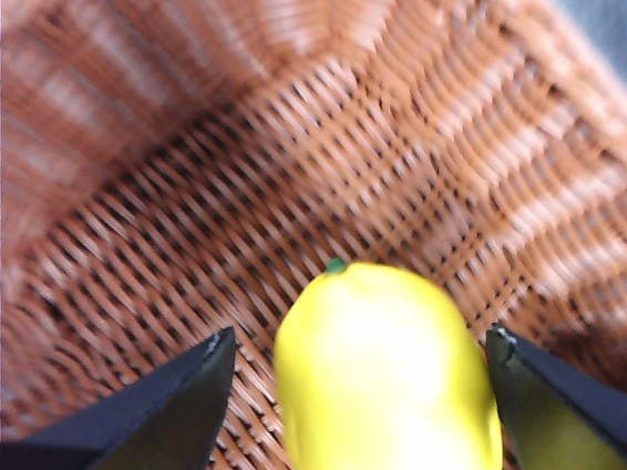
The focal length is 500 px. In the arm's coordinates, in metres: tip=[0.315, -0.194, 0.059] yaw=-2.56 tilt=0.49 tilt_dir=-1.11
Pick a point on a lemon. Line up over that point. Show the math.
Lemon: at (382, 406)
Going straight down, the gripper lands at: (362, 341)
Error right in the image ≈ 0.003 m
Error up in the image ≈ -0.013 m
Image right, in the arm's axes = (cos(yaw), sin(yaw)) = (cos(-2.56), sin(-2.56)) = (-0.836, -0.549)
Image up, in the arm's axes = (-sin(yaw), cos(yaw)) = (0.549, -0.836)
Move = error right × image right + error up × image up = 0.003 × (-0.836, -0.549) + (-0.013) × (0.549, -0.836) = (-0.010, 0.009) m
Goal = tip + move = (0.315, -0.194) + (-0.010, 0.009) = (0.305, -0.185) m
Distance to move = √((-0.010)² + 0.009²) = 0.013 m
Lined up before moving (within 0.02 m)? 0.013 < 0.02, so yes
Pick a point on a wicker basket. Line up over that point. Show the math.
Wicker basket: at (465, 162)
Going straight down, the gripper lands at: (362, 341)
Error right in the image ≈ 0.037 m
Error up in the image ≈ 0.057 m
Image right, in the arm's axes = (cos(yaw), sin(yaw)) = (cos(-2.56), sin(-2.56)) = (-0.836, -0.549)
Image up, in the arm's axes = (-sin(yaw), cos(yaw)) = (0.549, -0.836)
Move = error right × image right + error up × image up = 0.037 × (-0.836, -0.549) + 0.057 × (0.549, -0.836) = (0.000, -0.068) m
Goal = tip + move = (0.315, -0.194) + (0.000, -0.068) = (0.315, -0.262) m
Distance to move = √(0.000² + (-0.068)²) = 0.068 m
Lined up before moving (within 0.02 m)? 0.068 ≥ 0.02, so no
